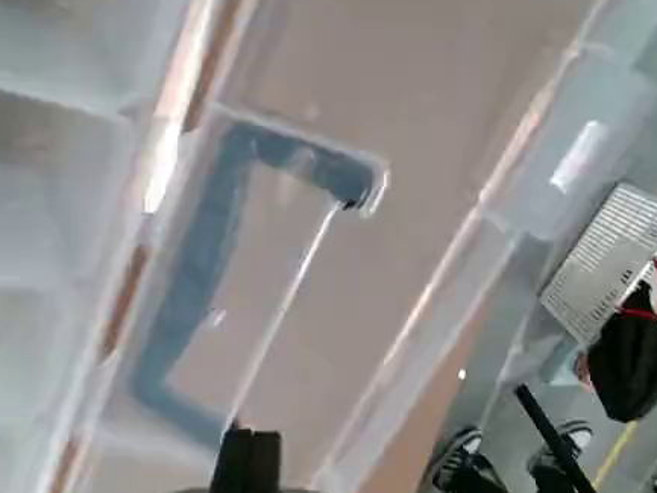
Query: Do you think the spot at pixel <191, 62> or the spot at pixel <161, 342> is closer to the camera? Reply in plain English.
Result: The spot at pixel <191, 62> and the spot at pixel <161, 342> differ in depth, and the closer of them is the spot at pixel <191, 62>.
Query: The spot at pixel <146, 442> — depth in centimetres? Reply in plain English.
Result: The distance from the camera to the spot at pixel <146, 442> is 24.3cm.
Query: Say which is nearer to the lens: the spot at pixel <326, 357> or the spot at pixel <150, 308>. Reply in plain English.
Result: Comparing how far the spot at pixel <326, 357> and the spot at pixel <150, 308> are from the camera, the nearer is the spot at pixel <150, 308>.
Query: So how far is the spot at pixel <161, 342> from the spot at pixel <326, 357> in centimetres? Reply in plain English.
Result: distance from the spot at pixel <161, 342> to the spot at pixel <326, 357> is roughly 16.1cm
Query: Let me know the depth of the spot at pixel <357, 25>. I need it in centimetres. Reply in plain English.
Result: Along the camera's viewing axis, the spot at pixel <357, 25> is 26.8cm out.
